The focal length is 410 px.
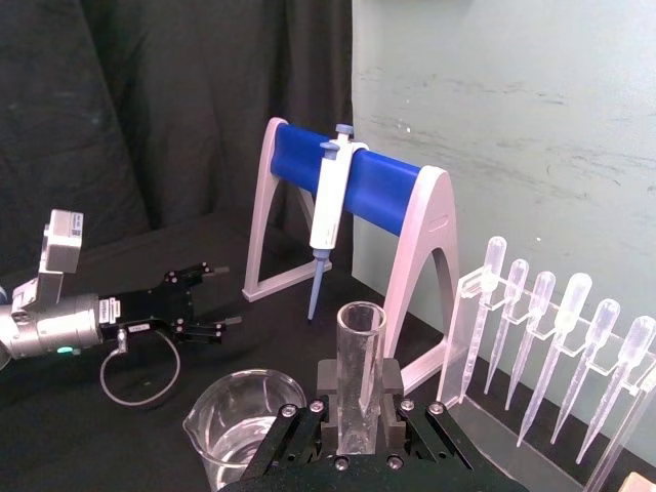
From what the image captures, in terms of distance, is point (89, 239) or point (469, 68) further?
point (89, 239)

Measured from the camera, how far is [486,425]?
43.9 cm

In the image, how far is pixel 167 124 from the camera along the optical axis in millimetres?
803

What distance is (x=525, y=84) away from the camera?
0.658 meters

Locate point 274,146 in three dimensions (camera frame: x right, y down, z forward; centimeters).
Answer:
(-7.5, -14.2, 56.6)

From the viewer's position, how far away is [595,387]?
723 millimetres

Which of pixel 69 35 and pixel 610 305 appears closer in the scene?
pixel 610 305

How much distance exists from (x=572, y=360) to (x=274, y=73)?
2.680 feet

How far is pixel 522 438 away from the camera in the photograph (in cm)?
39.6

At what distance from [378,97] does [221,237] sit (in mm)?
465

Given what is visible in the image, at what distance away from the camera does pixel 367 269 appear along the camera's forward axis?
1162 millimetres

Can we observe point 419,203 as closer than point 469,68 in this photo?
Yes

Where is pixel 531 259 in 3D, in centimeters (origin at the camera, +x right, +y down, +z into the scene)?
(38.2, 2.4, 75.2)

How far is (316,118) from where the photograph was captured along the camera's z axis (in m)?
0.907

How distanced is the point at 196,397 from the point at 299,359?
0.138m

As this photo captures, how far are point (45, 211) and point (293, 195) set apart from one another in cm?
51.5

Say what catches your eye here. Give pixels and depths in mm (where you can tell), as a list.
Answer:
- beaker (246,420)
- test tube (362,359): 139 mm

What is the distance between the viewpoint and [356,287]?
0.681 meters
